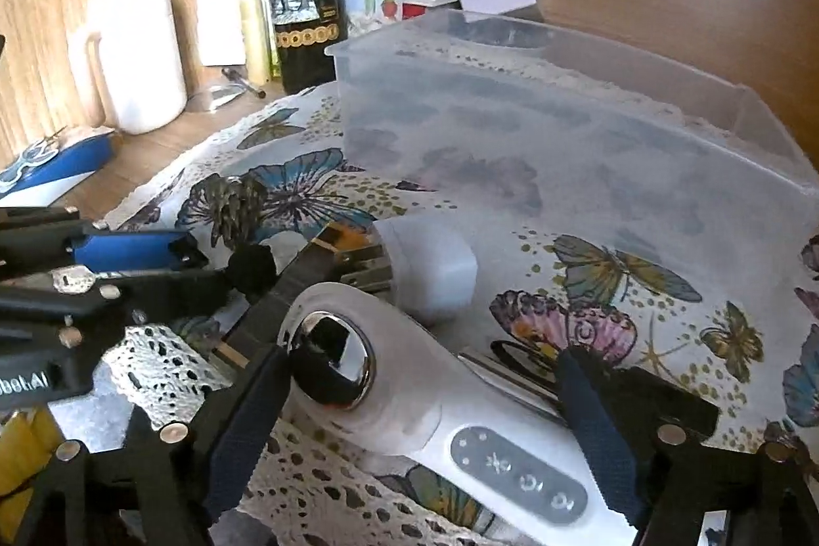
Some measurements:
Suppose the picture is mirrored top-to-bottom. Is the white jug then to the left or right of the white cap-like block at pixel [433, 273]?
left

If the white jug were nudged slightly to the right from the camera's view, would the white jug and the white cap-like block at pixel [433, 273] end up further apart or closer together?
closer together

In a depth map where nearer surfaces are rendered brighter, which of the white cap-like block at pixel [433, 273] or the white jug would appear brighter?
the white cap-like block

